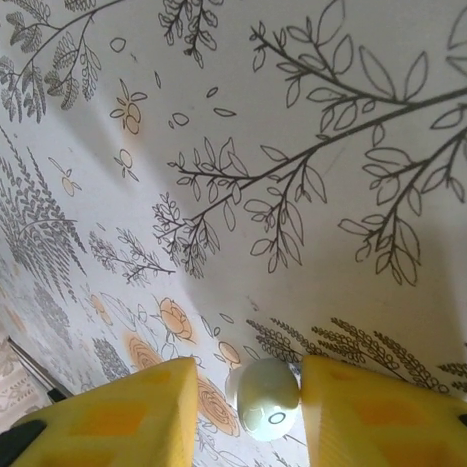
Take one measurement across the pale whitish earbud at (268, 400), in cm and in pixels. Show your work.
Physical size ≈ 1.9 cm
Opposite edges: (250, 361), (284, 433)
Size in pixels = √((284 - 250)² + (433 - 361)²) = 80 px
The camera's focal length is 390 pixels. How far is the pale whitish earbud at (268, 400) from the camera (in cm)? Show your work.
Depth = focal length × physical size / size in pixels = 390 × 1.9 / 80 = 9.3 cm
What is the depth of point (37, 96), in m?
0.13
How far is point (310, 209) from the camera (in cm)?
7.1
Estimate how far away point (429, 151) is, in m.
0.05
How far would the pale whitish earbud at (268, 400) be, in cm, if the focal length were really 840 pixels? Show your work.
Depth = focal length × physical size / size in pixels = 840 × 1.9 / 80 = 19.9 cm
